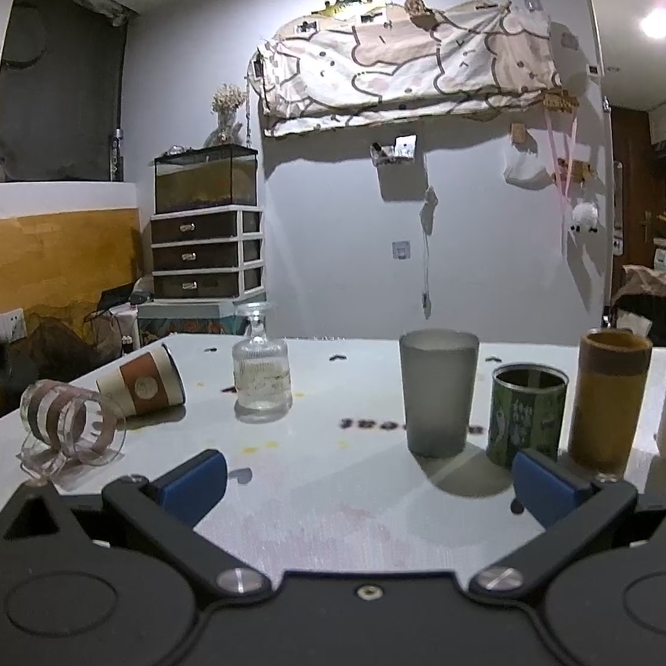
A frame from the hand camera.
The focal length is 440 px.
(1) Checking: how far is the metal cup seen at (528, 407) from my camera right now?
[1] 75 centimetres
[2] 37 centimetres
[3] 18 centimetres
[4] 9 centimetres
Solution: 2
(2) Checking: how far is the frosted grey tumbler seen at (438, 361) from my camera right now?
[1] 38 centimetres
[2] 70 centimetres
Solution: 1
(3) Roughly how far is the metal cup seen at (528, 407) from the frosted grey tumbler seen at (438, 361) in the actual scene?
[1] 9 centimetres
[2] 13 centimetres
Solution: 1
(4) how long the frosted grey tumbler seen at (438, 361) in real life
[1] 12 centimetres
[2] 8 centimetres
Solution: 1
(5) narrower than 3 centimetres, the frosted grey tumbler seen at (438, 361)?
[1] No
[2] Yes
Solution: 1
